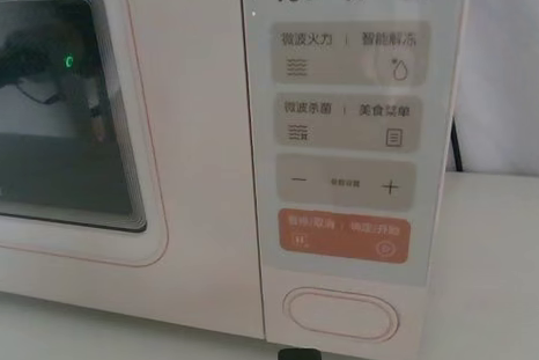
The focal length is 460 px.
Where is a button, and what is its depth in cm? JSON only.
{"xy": [345, 311], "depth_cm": 22.3}
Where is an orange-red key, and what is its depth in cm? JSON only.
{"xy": [345, 234], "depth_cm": 20.3}
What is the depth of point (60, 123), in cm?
22.7
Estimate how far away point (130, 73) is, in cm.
19.8
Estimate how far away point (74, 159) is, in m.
0.235
